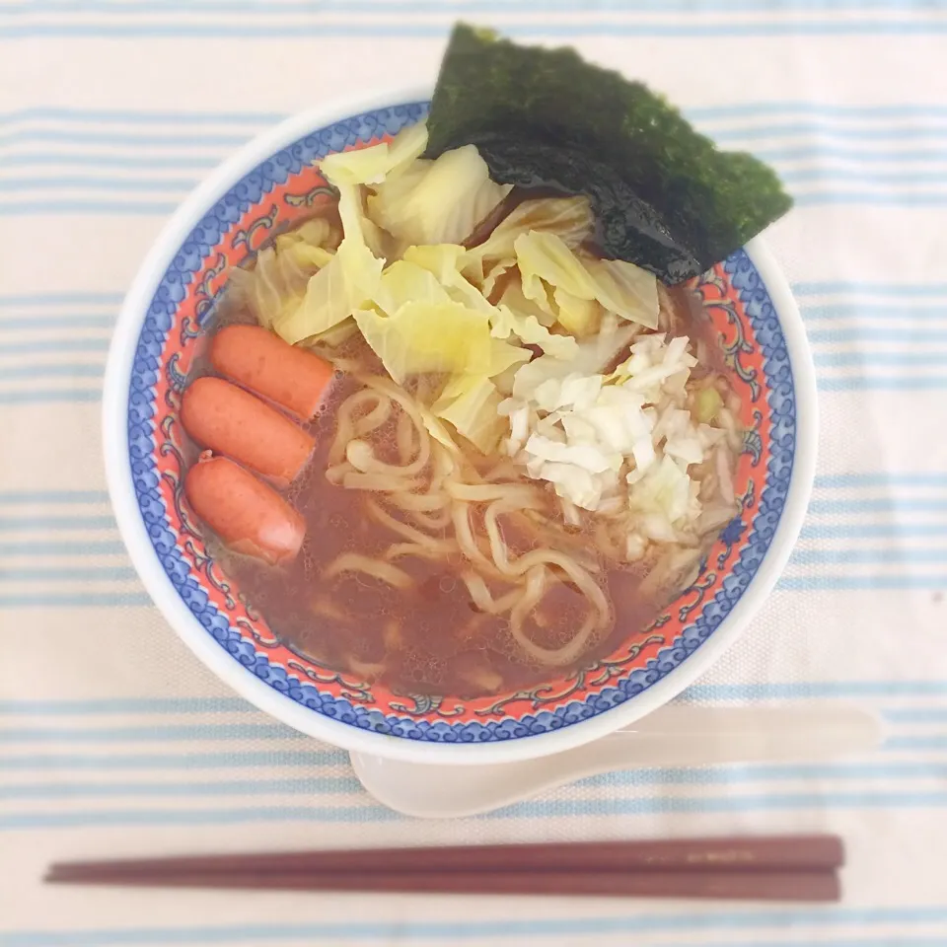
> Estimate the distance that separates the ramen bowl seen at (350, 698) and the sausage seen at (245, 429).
7.9cm
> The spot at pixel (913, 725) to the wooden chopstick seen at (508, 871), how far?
12.6cm
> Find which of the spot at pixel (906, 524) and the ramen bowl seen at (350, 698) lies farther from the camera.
the spot at pixel (906, 524)
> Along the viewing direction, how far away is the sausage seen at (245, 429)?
37.1cm
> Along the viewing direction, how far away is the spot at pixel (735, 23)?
43.9cm
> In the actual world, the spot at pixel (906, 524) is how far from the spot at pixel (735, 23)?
16.8cm
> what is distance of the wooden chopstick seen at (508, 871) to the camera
38.5cm
